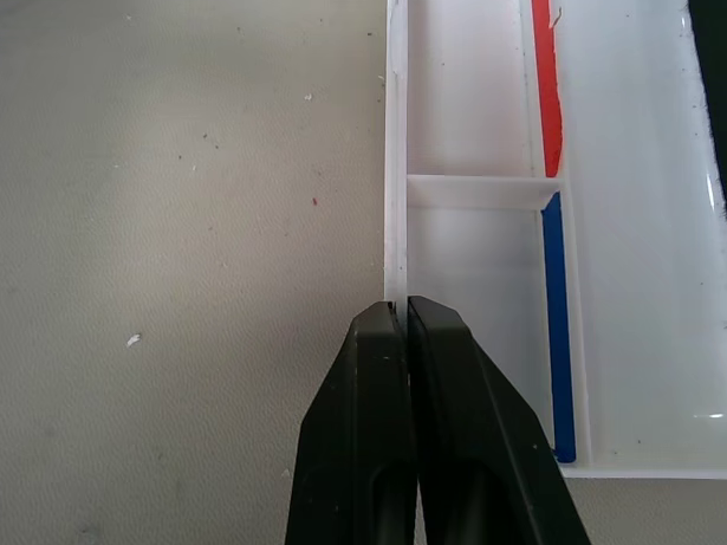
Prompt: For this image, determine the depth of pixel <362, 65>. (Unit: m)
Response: In camera coordinates, pixel <362, 65> has a depth of 0.130 m.

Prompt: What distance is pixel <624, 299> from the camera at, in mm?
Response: The z-distance from the camera to pixel <624, 299> is 102 mm.

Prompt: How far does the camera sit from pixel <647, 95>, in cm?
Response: Pixel <647, 95> sits 11.5 cm from the camera.

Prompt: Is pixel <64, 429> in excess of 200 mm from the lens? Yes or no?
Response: no

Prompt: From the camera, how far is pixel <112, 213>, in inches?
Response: The distance from the camera to pixel <112, 213> is 4.7 in.

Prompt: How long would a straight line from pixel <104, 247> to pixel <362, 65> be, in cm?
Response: The real-world distance between pixel <104, 247> and pixel <362, 65> is approximately 8.4 cm.

